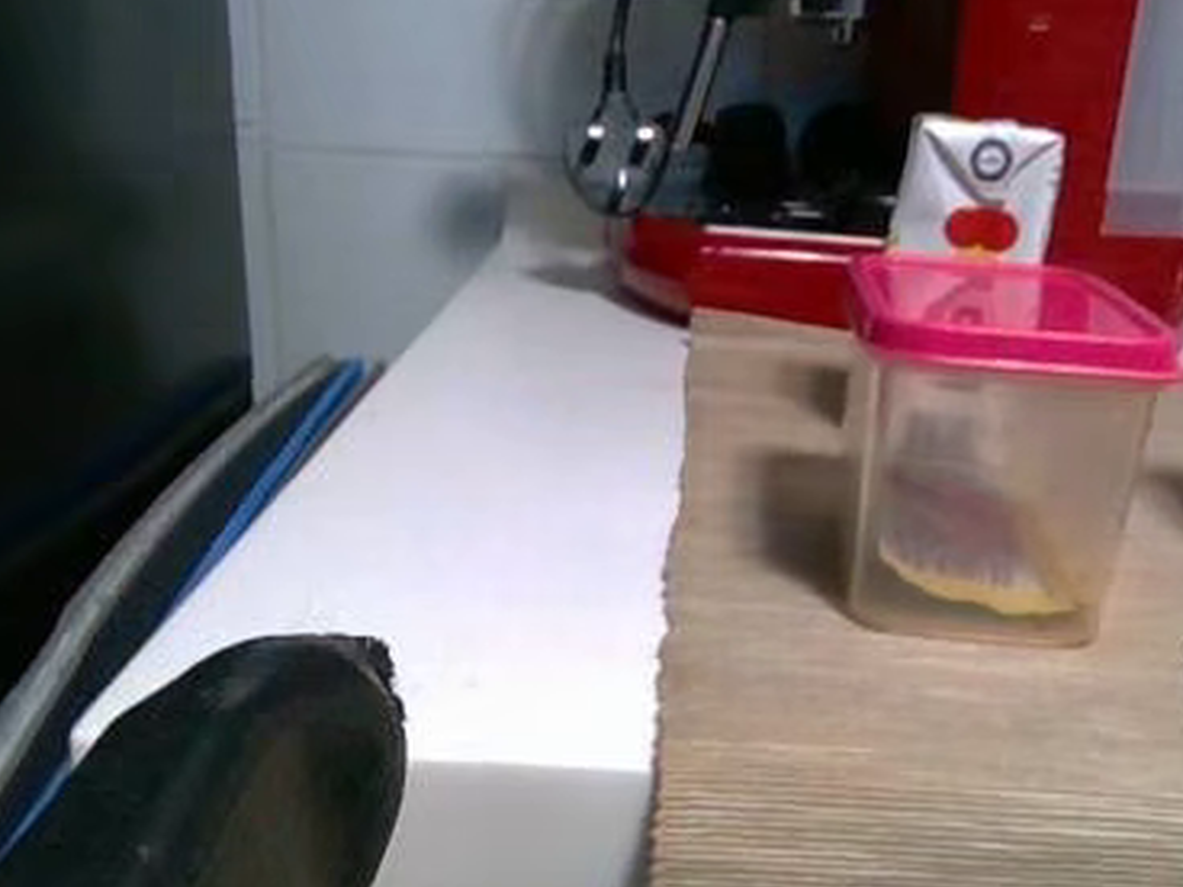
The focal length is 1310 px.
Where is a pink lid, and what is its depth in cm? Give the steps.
Pixel: (940, 310)
Edge pixels: (854, 302), (1174, 331)
Span in pixels = √((1174 − 854)² + (331 − 302)²) = 321 px
True span ≈ 6.4 cm
Depth = focal length × true span ÷ span in pixels = 1310 × 6.4 ÷ 321 = 26.1 cm
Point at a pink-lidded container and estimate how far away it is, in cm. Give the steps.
Pixel: (1004, 387)
Edge pixels: (854, 443), (1140, 459)
Span in pixels = √((1140 − 854)² + (459 − 443)²) = 286 px
True span ≈ 5.7 cm
Depth = focal length × true span ÷ span in pixels = 1310 × 5.7 ÷ 286 = 26.1 cm
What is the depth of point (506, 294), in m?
0.605
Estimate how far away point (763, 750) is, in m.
0.232
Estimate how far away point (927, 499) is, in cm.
27.1
